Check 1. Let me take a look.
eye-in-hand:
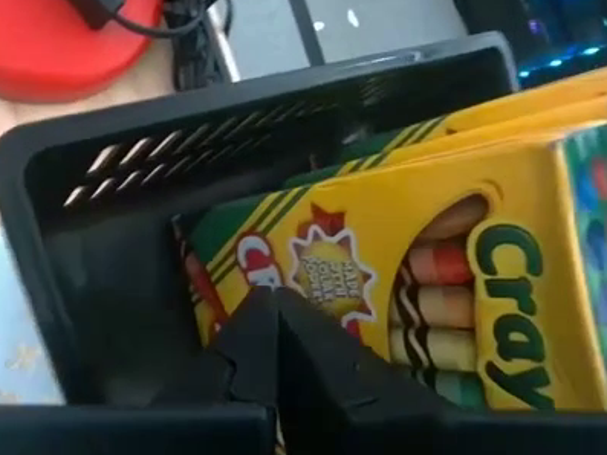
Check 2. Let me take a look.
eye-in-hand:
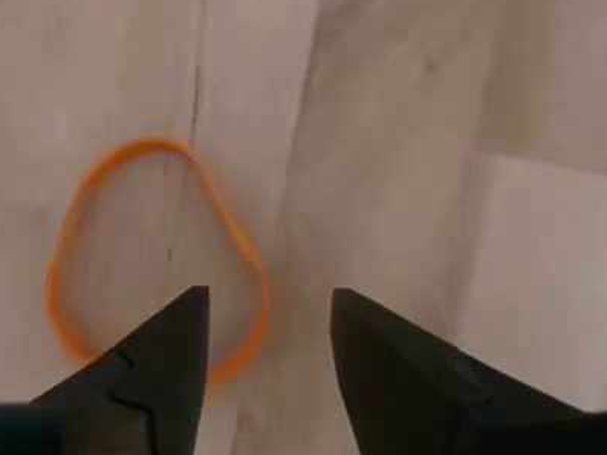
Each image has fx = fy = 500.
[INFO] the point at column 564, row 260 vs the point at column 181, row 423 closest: the point at column 181, row 423
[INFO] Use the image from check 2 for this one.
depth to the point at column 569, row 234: 14 cm
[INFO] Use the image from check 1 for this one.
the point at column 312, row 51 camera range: 154 cm
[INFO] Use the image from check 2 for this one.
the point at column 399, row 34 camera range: 13 cm
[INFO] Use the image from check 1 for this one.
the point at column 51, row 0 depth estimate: 22 cm
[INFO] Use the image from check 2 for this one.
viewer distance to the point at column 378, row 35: 13 cm
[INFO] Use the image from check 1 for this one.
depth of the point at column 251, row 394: 6 cm
